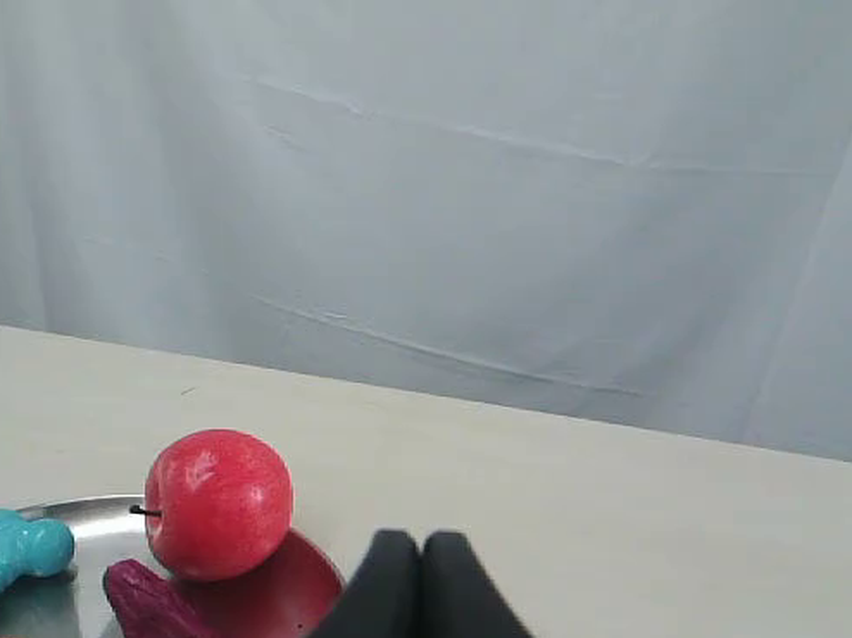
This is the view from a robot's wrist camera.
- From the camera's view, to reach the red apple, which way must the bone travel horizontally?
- Right.
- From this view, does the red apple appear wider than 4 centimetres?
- Yes.
